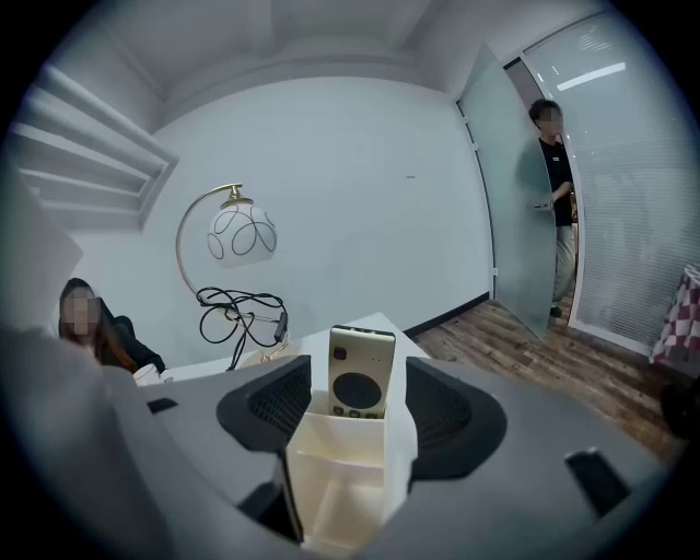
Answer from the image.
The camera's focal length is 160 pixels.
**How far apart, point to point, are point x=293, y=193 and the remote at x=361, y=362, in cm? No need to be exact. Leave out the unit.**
121

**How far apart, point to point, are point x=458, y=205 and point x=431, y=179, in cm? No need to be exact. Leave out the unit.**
37

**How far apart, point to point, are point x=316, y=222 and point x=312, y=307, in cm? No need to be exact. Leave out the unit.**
62

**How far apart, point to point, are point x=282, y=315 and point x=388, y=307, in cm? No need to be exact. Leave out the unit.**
112

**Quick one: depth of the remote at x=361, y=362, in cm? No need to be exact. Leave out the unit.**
10

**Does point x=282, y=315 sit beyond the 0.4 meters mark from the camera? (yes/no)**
No

